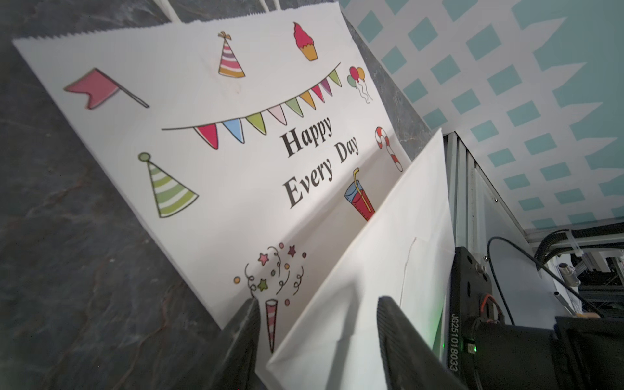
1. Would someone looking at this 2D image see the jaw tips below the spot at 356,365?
no
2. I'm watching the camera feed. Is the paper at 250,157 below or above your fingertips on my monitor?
above
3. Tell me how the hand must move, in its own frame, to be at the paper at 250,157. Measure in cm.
left by 3.7, up by 4.7 and forward by 5.7
